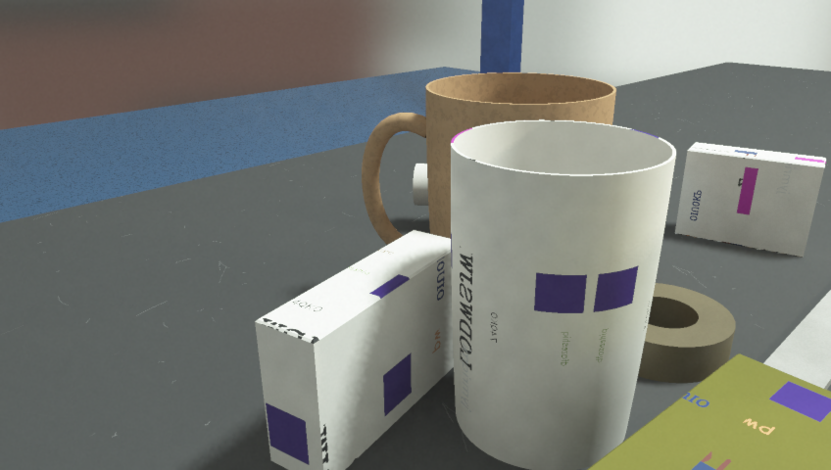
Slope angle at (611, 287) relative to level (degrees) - 89 degrees
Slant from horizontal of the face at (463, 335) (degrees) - 88 degrees
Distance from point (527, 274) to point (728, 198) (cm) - 28.0 cm
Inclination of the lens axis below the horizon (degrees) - 22 degrees
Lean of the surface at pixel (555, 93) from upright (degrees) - 0 degrees
